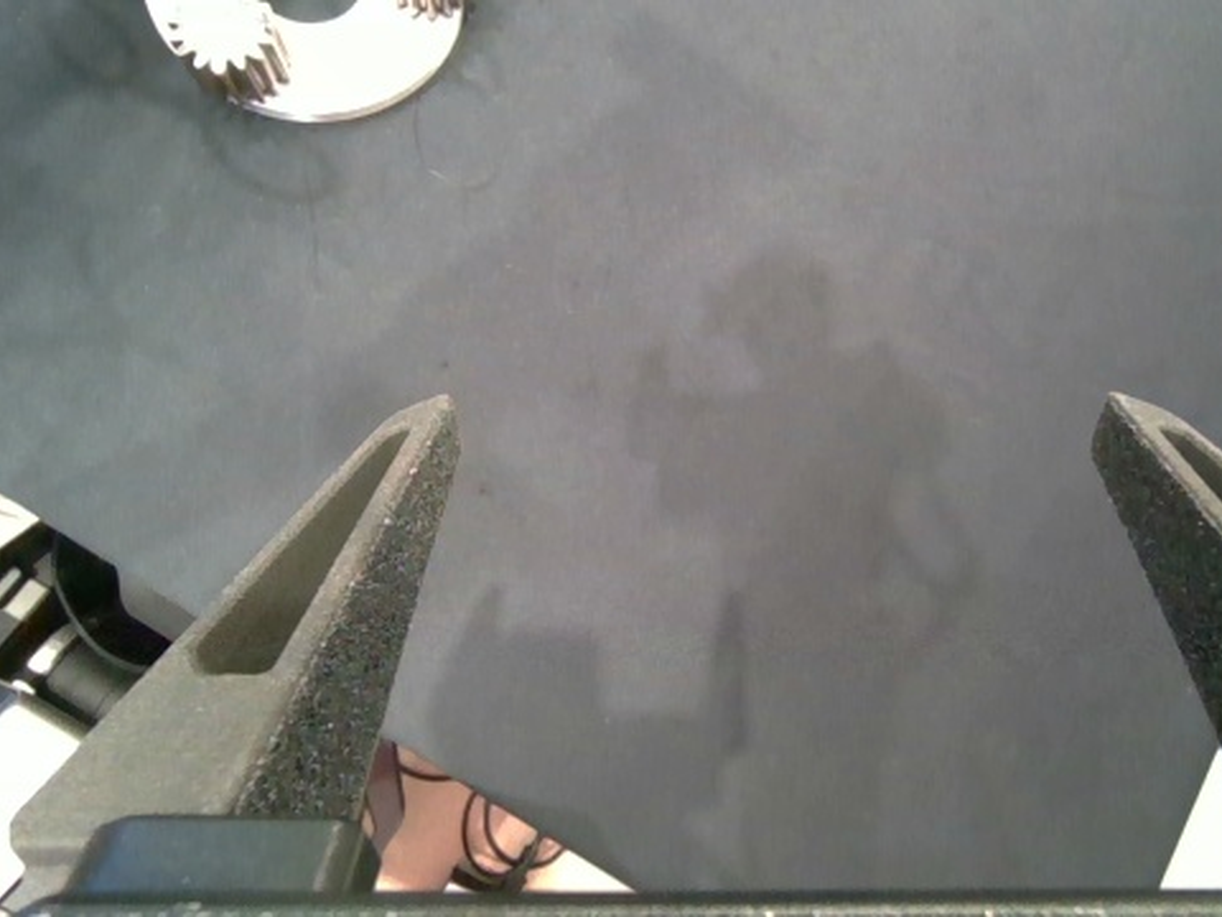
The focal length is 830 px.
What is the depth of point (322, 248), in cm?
36.6
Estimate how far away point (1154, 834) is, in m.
0.392
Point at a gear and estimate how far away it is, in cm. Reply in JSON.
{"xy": [222, 36], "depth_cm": 36.0}
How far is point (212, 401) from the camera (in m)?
0.348
